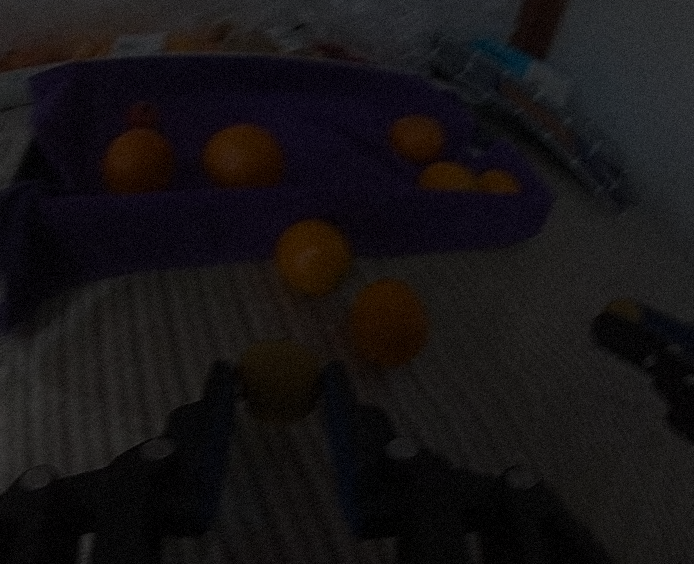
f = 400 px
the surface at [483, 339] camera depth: 7.7 inches.
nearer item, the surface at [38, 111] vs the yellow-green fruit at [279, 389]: The yellow-green fruit at [279, 389].
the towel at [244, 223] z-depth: 6.6 inches.
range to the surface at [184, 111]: 10.4 inches.
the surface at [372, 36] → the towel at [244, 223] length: 12.8 inches.
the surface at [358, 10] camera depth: 14.8 inches.
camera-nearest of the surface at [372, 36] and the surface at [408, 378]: The surface at [408, 378].
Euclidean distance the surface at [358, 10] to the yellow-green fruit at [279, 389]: 16.8 inches.
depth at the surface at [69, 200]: 5.2 inches.
